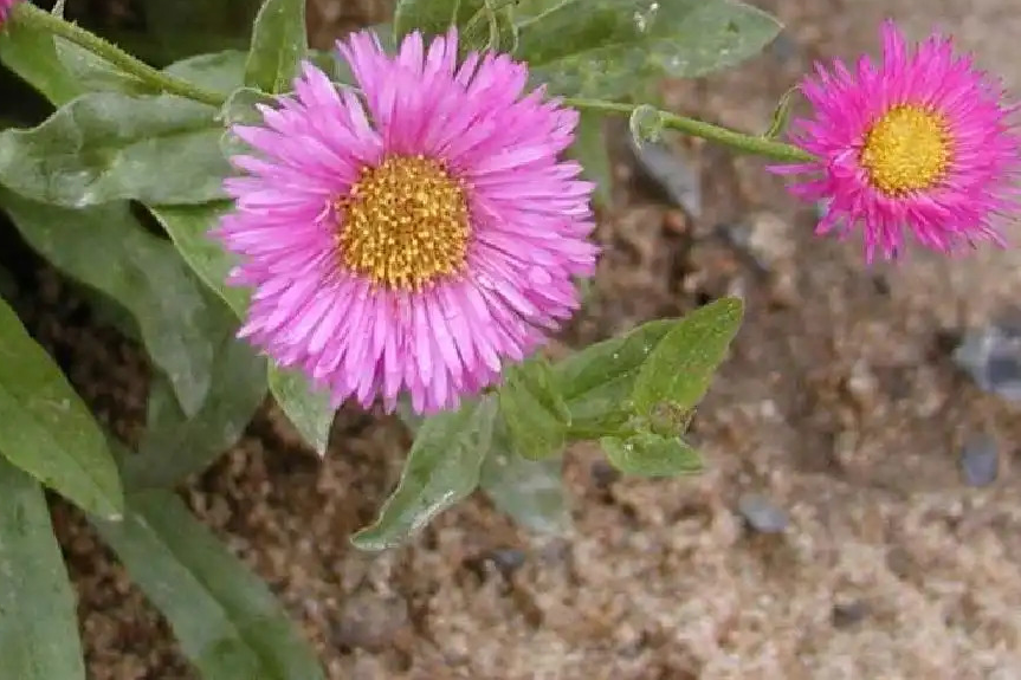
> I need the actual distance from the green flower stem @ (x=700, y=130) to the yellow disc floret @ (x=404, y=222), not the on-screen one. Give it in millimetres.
34 mm
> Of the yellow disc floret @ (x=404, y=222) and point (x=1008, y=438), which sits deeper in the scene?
point (x=1008, y=438)
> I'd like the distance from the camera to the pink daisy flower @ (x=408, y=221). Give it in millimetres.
275 mm
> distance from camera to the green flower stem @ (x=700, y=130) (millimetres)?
282 mm
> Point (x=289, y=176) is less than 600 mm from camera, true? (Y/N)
Y
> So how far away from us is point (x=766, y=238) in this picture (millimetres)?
410 mm
